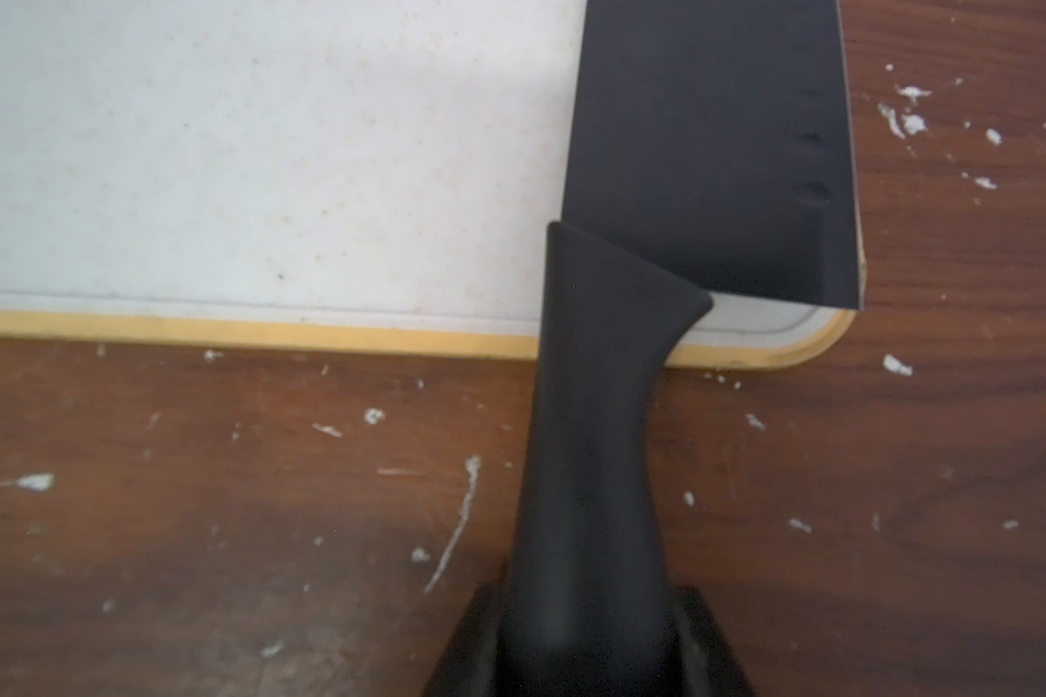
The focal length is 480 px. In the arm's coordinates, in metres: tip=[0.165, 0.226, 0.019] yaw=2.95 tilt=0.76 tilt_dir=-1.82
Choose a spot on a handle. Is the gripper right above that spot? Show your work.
Handle: pixel (623, 633)
Going straight down, the gripper lands at: (564, 598)
Gap right in the picture ≈ 0.007 m
Gap up in the picture ≈ 0.000 m
Picture right, in the arm's axes = (cos(yaw), sin(yaw)) = (cos(2.95), sin(2.95)) = (-0.982, 0.190)
Picture up, in the arm's axes = (-sin(yaw), cos(yaw)) = (-0.190, -0.982)
Move = gap right × picture right + gap up × picture up = 0.007 × (-0.982, 0.190) + 0.000 × (-0.190, -0.982) = (-0.007, 0.001) m
Goal = tip + move = (0.165, 0.226) + (-0.007, 0.001) = (0.158, 0.227) m
Distance to move = √((-0.007)² + 0.001²) = 0.007 m
Lined up (within 0.02 m)? 0.007 < 0.02, so yes
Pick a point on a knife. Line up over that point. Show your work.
Knife: pixel (709, 184)
Going straight down, the gripper lands at: (564, 598)
Gap right in the picture ≈ 0.036 m
Gap up in the picture ≈ 0.087 m
Picture right, in the arm's axes = (cos(yaw), sin(yaw)) = (cos(2.95), sin(2.95)) = (-0.982, 0.190)
Picture up, in the arm's axes = (-sin(yaw), cos(yaw)) = (-0.190, -0.982)
Move = gap right × picture right + gap up × picture up = 0.036 × (-0.982, 0.190) + 0.087 × (-0.190, -0.982) = (-0.052, -0.079) m
Goal = tip + move = (0.165, 0.226) + (-0.052, -0.079) = (0.113, 0.147) m
Distance to move = √((-0.052)² + (-0.079)²) = 0.095 m
Lined up before the move (within 0.02 m)? 0.095 ≥ 0.02, so no
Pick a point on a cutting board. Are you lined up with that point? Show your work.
Cutting board: pixel (218, 116)
Going straight down, the gripper lands at: (564, 598)
Gap right in the picture ≈ -0.088 m
Gap up in the picture ≈ 0.101 m
Picture right, in the arm's axes = (cos(yaw), sin(yaw)) = (cos(2.95), sin(2.95)) = (-0.982, 0.190)
Picture up, in the arm's axes = (-sin(yaw), cos(yaw)) = (-0.190, -0.982)
Move = gap right × picture right + gap up × picture up = -0.088 × (-0.982, 0.190) + 0.101 × (-0.190, -0.982) = (0.067, -0.116) m
Goal = tip + move = (0.165, 0.226) + (0.067, -0.116) = (0.232, 0.110) m
Distance to move = √(0.067² + (-0.116)²) = 0.134 m
Lined up (within 0.02 m)? 0.134 ≥ 0.02, so no
